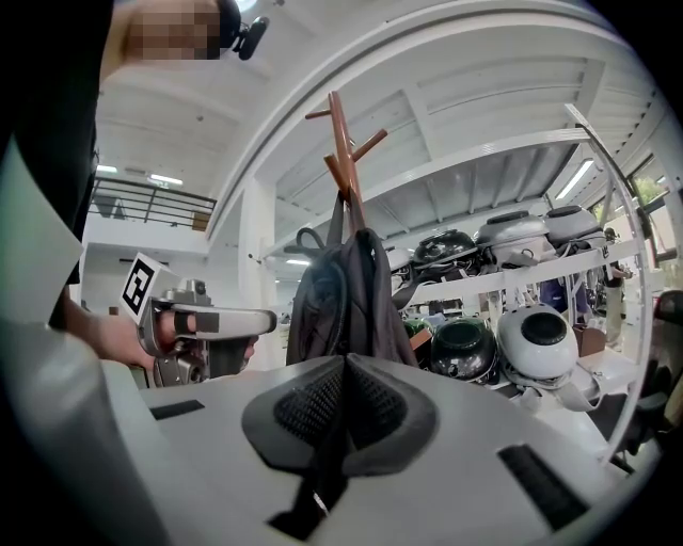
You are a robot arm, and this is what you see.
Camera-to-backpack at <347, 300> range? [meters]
0.150 m.
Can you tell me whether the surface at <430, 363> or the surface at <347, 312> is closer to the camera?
The surface at <347, 312>.
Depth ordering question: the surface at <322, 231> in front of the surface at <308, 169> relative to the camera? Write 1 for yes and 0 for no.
1
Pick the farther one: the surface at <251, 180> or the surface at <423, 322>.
The surface at <251, 180>.
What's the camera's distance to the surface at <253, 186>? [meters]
1.303 m.
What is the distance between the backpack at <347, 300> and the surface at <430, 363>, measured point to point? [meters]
0.681 m.
